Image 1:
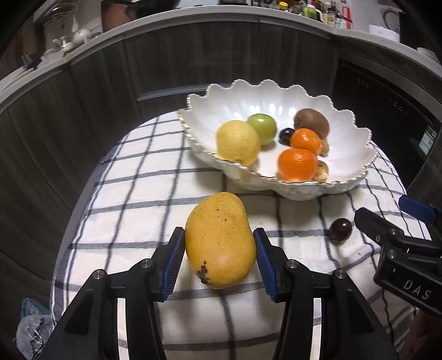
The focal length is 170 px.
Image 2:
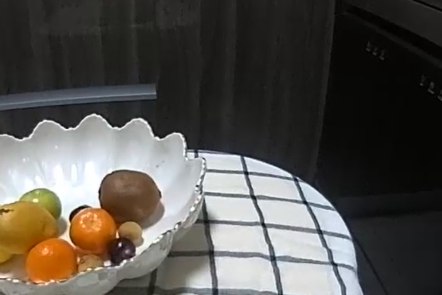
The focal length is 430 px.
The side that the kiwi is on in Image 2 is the left.
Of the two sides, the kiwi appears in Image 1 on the right.
